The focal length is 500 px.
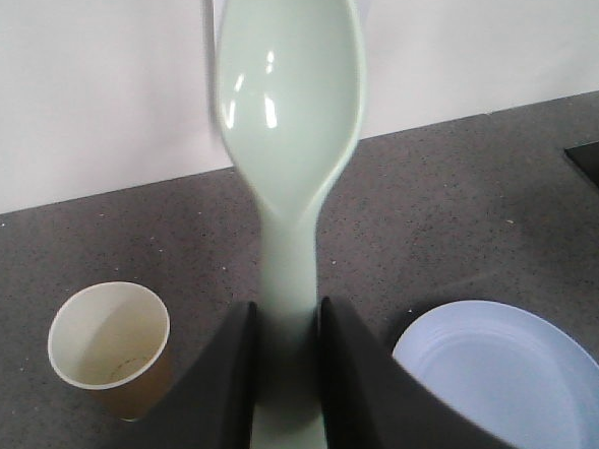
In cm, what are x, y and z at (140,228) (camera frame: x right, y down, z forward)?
(-18.3, 0.4, 58.0)

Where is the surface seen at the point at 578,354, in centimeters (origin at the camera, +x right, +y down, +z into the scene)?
(27.8, 12.9, 52.2)

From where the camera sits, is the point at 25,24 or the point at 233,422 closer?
the point at 233,422

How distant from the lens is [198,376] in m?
0.085

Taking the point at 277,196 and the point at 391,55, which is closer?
the point at 277,196

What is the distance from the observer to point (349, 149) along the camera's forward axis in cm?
12.1

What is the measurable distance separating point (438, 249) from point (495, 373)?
15.2cm

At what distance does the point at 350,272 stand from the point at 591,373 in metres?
0.253

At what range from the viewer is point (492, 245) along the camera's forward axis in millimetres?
610

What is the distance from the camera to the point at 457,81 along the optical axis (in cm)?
67.7

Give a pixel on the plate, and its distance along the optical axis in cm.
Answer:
[516, 375], 50.4 cm

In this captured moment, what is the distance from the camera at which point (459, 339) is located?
515 mm

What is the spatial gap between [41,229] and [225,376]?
55.9 centimetres

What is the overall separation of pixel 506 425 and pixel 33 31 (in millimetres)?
564

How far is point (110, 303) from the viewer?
1.345 feet

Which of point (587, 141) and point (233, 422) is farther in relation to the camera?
point (587, 141)

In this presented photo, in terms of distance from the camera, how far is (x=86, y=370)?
417 millimetres

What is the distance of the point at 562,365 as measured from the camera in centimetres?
51.9

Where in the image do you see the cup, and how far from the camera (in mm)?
[110, 344], 444 mm

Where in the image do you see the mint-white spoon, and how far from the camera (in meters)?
(289, 98), 0.122 meters
